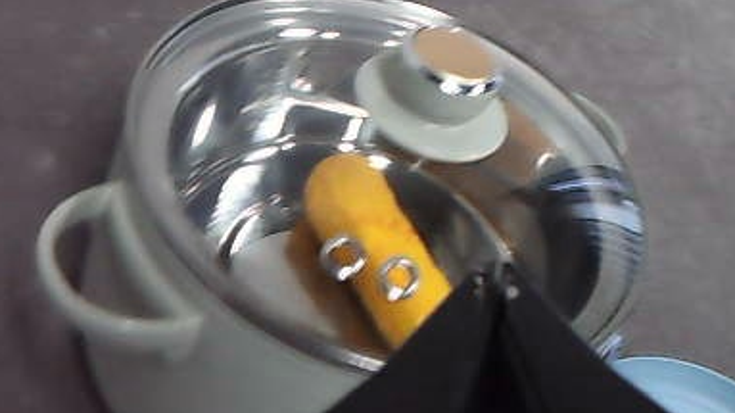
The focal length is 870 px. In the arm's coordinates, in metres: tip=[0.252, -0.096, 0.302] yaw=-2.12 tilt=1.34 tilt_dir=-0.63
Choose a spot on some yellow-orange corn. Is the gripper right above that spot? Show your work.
Yellow-orange corn: at (377, 242)
Where the gripper would land: below the image
Error right in the image ≈ 0.012 m
Error up in the image ≈ 0.220 m
Image right, in the arm's axes = (cos(yaw), sin(yaw)) = (cos(-2.12), sin(-2.12)) = (-0.522, -0.853)
Image up, in the arm's axes = (-sin(yaw), cos(yaw)) = (0.853, -0.522)
Move = error right × image right + error up × image up = 0.012 × (-0.522, -0.853) + 0.220 × (0.853, -0.522) = (0.181, -0.125) m
New position = tip + move = (0.252, -0.096) + (0.181, -0.125) = (0.433, -0.221) m
Length of the move = √(0.181² + (-0.125)²) = 0.220 m
Lined up (within 0.02 m)? 0.220 ≥ 0.02, so no
